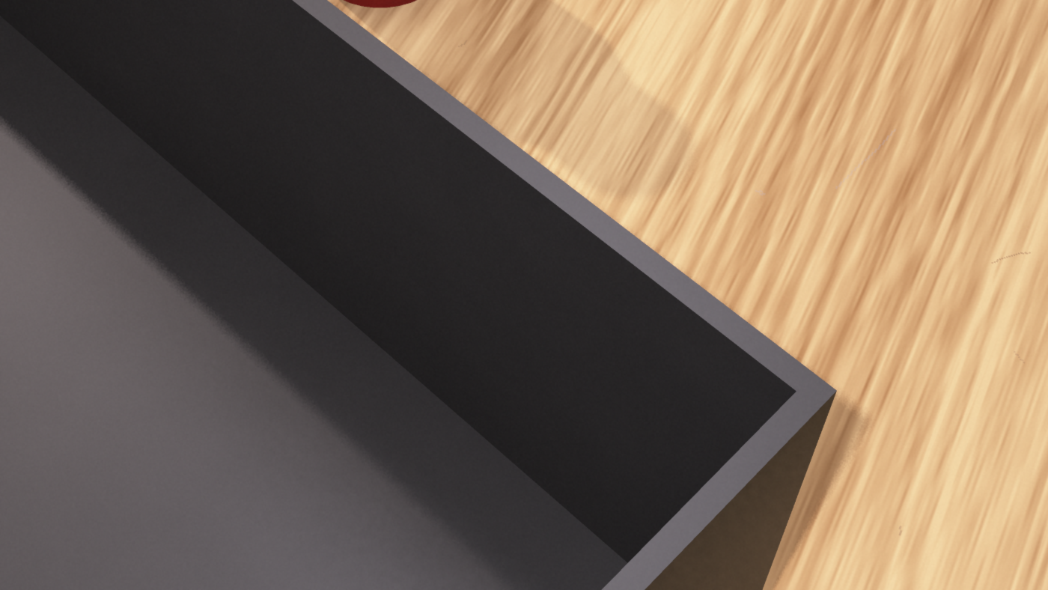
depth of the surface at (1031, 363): 0.387 m
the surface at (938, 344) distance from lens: 0.390 m
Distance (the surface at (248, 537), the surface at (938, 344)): 0.179 m
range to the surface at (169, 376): 0.380 m
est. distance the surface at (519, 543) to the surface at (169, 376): 0.098 m
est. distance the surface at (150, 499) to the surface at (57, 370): 0.044 m
